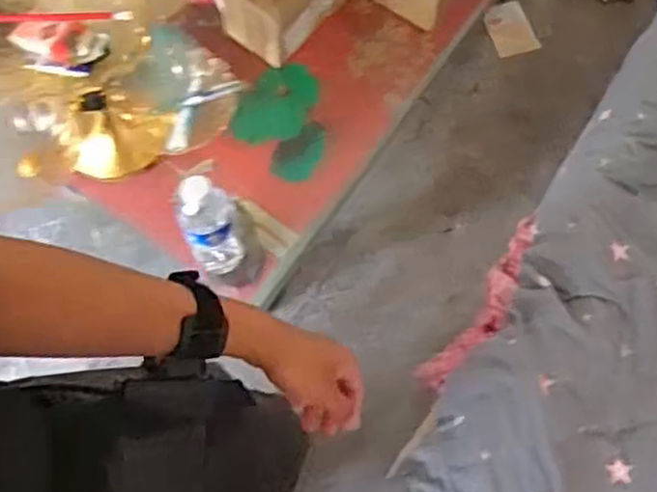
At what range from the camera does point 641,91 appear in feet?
3.395

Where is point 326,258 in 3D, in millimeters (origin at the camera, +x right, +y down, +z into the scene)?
(-2, 16, 1504)

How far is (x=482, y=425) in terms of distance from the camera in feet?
2.894

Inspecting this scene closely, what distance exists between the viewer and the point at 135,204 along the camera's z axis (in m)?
1.264

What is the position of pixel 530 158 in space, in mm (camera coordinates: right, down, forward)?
(419, -185, 1478)

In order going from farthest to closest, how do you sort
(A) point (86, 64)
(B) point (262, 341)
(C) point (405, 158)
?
(C) point (405, 158), (A) point (86, 64), (B) point (262, 341)

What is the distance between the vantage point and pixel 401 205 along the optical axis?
1.521 metres

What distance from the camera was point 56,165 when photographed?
3.000 ft

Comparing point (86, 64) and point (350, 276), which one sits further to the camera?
point (350, 276)

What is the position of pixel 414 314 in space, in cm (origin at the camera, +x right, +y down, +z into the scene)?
(18.7, 13.8, 157.7)

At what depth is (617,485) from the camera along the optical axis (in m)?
0.876

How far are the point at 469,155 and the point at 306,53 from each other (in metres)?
0.416

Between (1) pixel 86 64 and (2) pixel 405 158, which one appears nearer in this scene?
(1) pixel 86 64

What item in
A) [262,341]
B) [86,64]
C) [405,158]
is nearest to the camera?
[262,341]

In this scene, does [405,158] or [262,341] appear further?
[405,158]

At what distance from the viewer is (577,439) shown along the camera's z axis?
0.873 m

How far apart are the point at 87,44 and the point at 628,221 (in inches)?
28.61

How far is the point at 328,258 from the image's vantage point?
1.503 metres

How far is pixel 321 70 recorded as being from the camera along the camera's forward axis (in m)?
1.387

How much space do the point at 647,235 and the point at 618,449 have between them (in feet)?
0.917

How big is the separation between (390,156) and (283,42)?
1.440 feet

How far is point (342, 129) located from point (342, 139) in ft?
0.062

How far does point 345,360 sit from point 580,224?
464 mm
